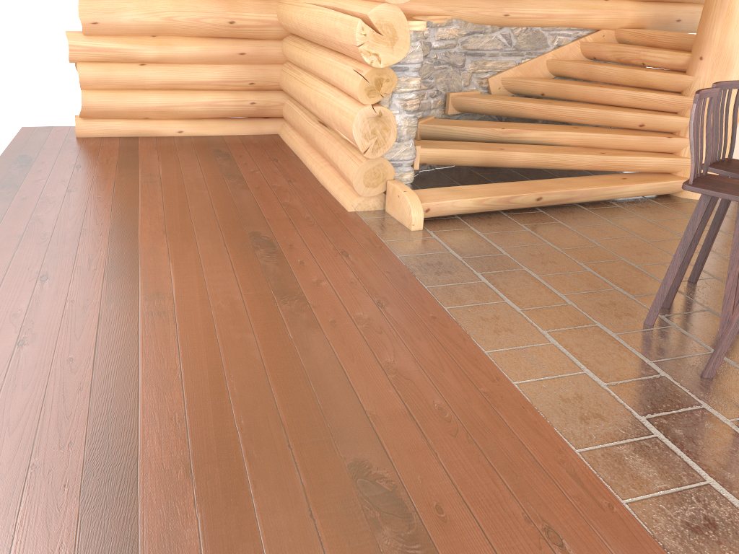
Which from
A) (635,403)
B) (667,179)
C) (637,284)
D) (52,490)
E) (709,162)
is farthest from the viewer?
(667,179)

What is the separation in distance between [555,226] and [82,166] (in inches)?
177

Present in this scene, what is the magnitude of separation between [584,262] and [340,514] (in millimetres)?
2985

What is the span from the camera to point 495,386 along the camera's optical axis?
3098mm

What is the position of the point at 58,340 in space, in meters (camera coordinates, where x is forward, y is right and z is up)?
(3.29, -1.60, -0.33)

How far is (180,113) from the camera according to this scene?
7548 mm

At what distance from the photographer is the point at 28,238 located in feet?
14.8

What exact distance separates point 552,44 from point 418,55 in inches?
95.9

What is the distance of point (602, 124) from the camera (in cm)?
628

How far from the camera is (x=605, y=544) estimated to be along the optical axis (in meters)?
2.24

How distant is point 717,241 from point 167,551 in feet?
15.6

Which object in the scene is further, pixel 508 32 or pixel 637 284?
pixel 508 32

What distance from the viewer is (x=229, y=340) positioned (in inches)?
133

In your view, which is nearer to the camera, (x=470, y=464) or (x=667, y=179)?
(x=470, y=464)

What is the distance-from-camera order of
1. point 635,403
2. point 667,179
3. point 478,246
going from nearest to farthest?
point 635,403 < point 478,246 < point 667,179

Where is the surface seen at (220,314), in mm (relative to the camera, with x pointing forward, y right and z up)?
(3635, -846, -211)

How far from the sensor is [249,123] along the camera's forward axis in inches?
310

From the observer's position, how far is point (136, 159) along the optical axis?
6572 millimetres

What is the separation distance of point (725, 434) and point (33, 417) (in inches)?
119

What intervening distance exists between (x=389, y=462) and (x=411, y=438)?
0.60 feet

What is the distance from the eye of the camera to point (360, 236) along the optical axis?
4.86m

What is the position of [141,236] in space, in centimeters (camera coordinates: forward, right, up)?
(465, -165, 29)

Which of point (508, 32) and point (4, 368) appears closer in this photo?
point (4, 368)
